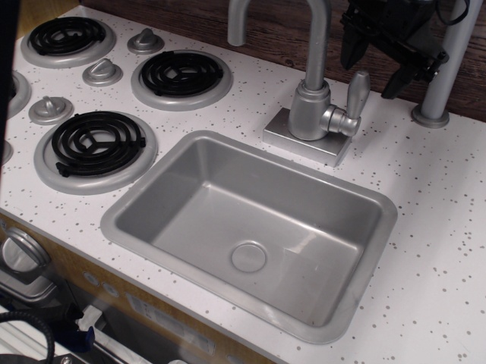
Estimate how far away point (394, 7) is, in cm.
37.7
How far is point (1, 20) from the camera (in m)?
0.128
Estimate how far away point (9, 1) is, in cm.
12.7
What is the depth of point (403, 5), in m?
0.370
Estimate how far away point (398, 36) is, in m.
0.392
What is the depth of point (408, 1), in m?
0.356
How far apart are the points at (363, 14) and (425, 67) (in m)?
0.071
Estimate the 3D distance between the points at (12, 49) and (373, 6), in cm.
35.1
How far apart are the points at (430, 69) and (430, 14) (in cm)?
4.7
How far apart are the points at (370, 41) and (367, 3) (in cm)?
3.3
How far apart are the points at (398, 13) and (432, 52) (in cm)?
4.5
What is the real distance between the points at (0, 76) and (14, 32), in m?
0.013
